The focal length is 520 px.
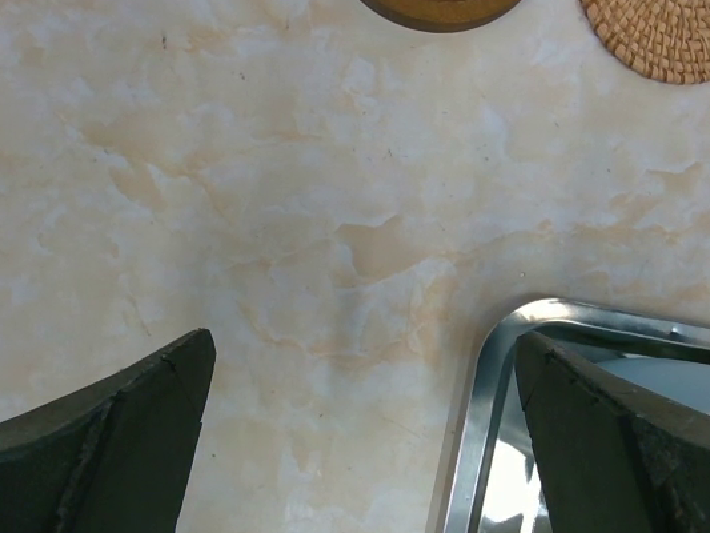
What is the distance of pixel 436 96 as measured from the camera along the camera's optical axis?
242mm

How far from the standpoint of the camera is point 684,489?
0.070 metres

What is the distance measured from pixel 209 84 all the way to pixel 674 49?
21.6 centimetres

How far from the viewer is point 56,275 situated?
0.769 ft

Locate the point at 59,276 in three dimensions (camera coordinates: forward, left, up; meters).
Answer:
(0.234, 0.133, -0.005)

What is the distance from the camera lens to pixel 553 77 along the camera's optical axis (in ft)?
0.800

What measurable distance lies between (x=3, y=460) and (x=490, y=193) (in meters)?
0.217

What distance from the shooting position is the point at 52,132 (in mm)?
234

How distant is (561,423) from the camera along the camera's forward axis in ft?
0.374

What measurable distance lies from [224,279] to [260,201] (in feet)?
0.127

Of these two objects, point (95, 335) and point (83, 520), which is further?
point (95, 335)

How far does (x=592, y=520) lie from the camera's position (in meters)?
0.098

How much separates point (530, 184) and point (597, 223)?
3.7cm

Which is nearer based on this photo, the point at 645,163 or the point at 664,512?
the point at 664,512

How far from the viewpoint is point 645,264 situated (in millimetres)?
247

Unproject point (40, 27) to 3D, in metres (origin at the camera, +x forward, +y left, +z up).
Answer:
(0.233, 0.140, 0.106)

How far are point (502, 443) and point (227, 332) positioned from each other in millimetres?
139

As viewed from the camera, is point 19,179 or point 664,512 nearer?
point 664,512

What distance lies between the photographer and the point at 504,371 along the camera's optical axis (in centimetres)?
23.6

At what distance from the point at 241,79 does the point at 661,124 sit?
0.199 metres

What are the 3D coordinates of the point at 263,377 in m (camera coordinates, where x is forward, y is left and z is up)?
(0.239, 0.042, -0.051)
